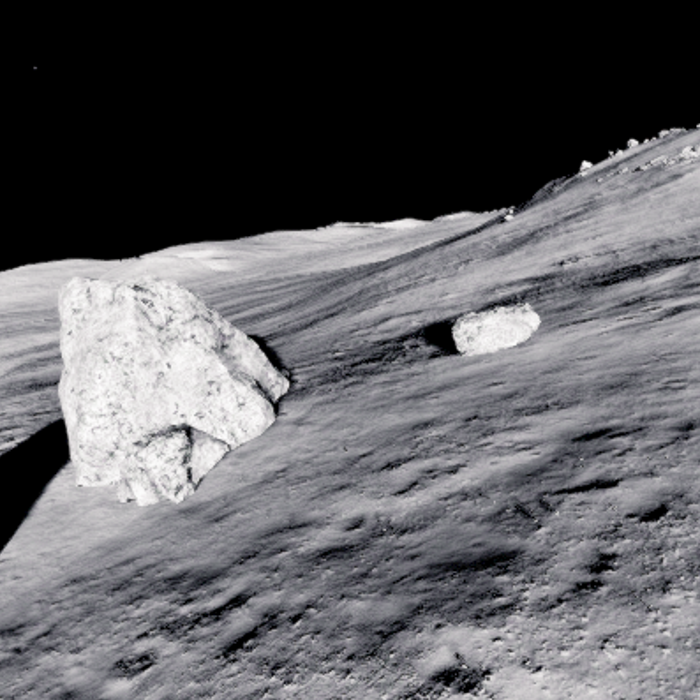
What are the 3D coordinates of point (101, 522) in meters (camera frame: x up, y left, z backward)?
(-4.43, 6.50, -14.77)

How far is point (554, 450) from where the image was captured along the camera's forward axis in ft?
35.5

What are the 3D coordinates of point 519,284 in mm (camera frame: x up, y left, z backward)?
(3276, -8076, -27878)

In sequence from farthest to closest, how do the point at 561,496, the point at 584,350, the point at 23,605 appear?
the point at 584,350, the point at 23,605, the point at 561,496

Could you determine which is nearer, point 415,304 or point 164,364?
point 164,364

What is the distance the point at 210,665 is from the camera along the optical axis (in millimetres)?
8029

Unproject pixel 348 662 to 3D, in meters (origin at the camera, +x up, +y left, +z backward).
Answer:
(-3.60, 0.06, -7.10)

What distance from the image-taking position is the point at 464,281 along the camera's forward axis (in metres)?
33.0

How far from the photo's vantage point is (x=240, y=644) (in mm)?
8200

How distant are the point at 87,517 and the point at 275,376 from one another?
260 inches

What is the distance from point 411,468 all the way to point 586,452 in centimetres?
320

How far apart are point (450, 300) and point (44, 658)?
23251 millimetres

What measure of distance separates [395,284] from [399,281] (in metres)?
1.30

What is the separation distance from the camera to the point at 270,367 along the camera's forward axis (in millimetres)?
18096

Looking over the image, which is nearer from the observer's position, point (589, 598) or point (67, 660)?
point (589, 598)

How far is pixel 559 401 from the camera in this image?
12838mm

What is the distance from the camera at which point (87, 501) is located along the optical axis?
1623 centimetres

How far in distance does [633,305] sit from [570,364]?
552cm

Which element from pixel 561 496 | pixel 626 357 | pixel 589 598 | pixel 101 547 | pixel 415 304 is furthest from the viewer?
pixel 415 304

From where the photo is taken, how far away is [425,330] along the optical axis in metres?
24.3

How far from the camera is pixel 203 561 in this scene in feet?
35.8

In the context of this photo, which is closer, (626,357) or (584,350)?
(626,357)

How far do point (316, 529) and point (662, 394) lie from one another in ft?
23.9
